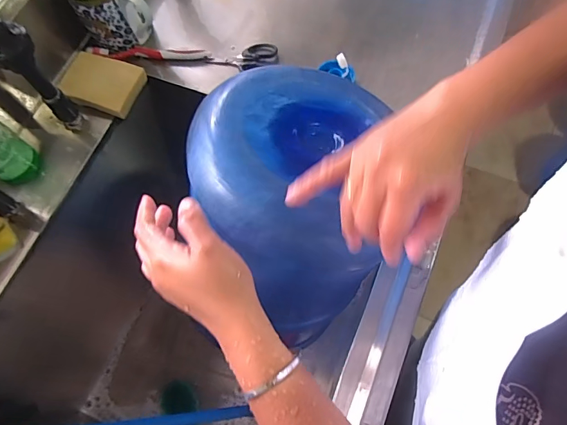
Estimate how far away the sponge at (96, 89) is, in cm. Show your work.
Edge pixels: (64, 69), (138, 95)
Physical size ≈ 11.1 cm
Size in the image = √((138 − 64)² + (95 − 69)²) = 78 px
Focal length ≈ 410 px
Depth = focal length × physical size ÷ size in the image = 410 × 11.1 ÷ 78 = 58.3 cm
